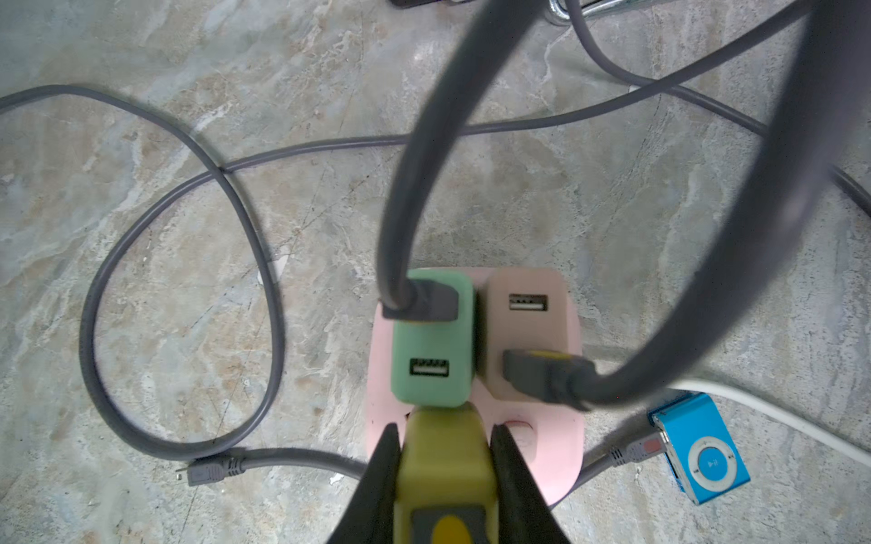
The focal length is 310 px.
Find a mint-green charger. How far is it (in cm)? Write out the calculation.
Position in the image: (447, 348)
Edge pixels: (392, 336), (474, 339)
Size in pixels = √((474 − 392)² + (339 − 336)²) = 82 px
Physical size ≈ 2.5 cm
Distance = focal length × physical size ÷ size in pixels = 310 × 2.5 ÷ 82 = 9.5 cm
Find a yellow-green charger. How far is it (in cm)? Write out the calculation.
Position in the image: (444, 476)
Edge pixels: (397, 473), (494, 473)
Size in pixels = 494 − 397 = 97 px
Physical size ≈ 2.2 cm
Distance = focal length × physical size ÷ size in pixels = 310 × 2.2 ÷ 97 = 7.0 cm
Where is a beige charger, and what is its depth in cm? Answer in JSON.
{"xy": [523, 330], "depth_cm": 9.8}
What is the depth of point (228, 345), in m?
0.174
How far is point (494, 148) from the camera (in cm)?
19.1
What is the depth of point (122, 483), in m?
0.163
